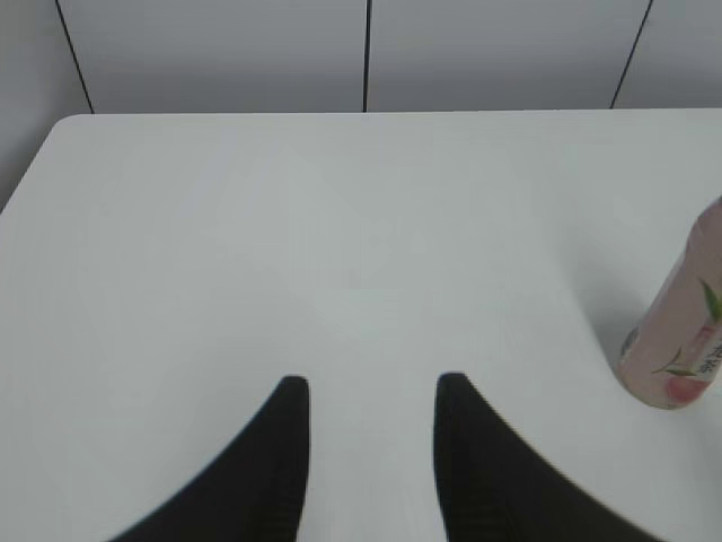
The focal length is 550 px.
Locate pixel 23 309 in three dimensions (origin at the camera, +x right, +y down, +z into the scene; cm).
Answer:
(-27.9, 4.7, 46.3)

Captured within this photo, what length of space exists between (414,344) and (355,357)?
5.0cm

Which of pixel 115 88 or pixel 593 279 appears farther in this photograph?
pixel 115 88

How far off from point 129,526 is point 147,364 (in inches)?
4.75

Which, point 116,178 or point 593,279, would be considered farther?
point 116,178

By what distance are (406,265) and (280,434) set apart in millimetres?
427

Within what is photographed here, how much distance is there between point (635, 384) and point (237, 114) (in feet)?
1.730

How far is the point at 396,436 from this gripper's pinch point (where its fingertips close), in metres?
0.289

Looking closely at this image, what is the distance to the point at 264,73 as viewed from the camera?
2.400 ft

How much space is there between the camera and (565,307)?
0.486 m

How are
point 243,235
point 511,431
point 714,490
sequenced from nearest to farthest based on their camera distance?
point 511,431 < point 714,490 < point 243,235

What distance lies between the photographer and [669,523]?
0.357 meters

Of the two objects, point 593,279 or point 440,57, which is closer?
point 593,279

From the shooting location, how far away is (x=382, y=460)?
0.380 m

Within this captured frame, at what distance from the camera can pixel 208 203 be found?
22.41 inches

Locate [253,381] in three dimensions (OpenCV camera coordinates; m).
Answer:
(-0.081, 0.097, 0.421)

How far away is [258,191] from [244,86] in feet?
0.742

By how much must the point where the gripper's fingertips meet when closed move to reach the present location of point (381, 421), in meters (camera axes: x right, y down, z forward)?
(0.012, 0.086, 0.280)

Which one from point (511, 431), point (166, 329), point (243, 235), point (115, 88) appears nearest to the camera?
point (511, 431)

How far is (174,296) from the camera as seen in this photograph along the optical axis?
478mm

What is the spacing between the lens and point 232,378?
1.383 feet

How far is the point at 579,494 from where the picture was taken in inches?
2.96

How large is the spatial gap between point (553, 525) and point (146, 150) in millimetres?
641

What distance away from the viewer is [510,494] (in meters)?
0.076

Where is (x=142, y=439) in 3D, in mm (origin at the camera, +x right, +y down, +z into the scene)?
(-150, 129, 385)

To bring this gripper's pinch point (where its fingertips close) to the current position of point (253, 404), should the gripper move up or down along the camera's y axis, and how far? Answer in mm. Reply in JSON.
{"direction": "down", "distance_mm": 76}

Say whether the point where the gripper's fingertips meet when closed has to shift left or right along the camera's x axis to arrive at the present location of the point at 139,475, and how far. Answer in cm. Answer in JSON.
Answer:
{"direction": "left", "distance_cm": 14.8}
